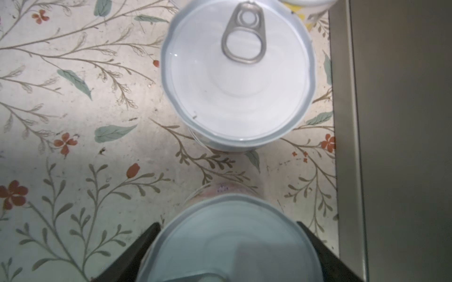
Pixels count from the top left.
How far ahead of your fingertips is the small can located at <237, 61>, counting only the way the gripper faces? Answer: 0.022 m from the fingertips.
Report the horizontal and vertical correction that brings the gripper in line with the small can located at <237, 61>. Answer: You'd go 0.007 m right and 0.086 m up.
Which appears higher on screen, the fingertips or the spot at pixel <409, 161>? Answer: In the camera image, the spot at pixel <409, 161> appears higher than the fingertips.
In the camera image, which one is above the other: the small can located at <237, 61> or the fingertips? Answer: The small can located at <237, 61> appears above the fingertips in the camera image.
